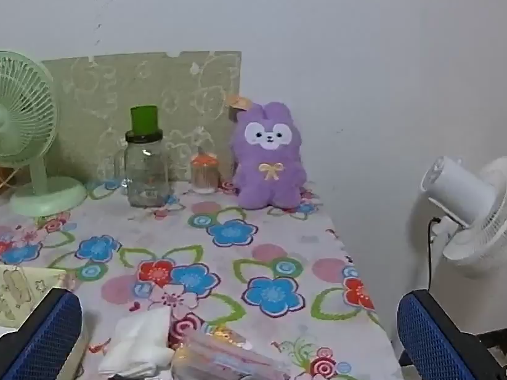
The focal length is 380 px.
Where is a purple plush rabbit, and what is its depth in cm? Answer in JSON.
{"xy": [271, 174], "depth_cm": 69.6}
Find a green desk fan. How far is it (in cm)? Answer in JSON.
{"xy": [7, 113], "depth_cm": 54.5}
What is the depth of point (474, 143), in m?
0.841
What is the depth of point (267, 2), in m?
0.715
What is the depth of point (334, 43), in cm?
75.0
